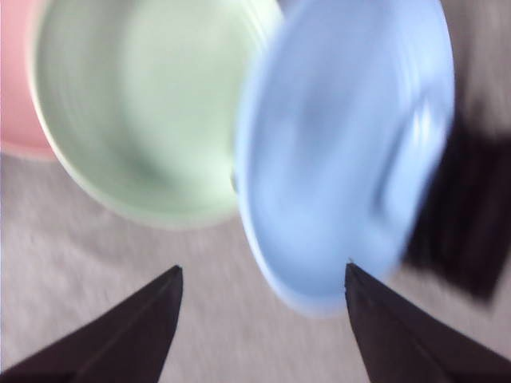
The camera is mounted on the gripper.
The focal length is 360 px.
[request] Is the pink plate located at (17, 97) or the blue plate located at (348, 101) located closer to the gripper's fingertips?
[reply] The blue plate
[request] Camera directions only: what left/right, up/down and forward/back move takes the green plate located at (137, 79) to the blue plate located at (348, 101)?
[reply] Right: 14.8 centimeters, down: 2.4 centimeters and back: 3.0 centimeters
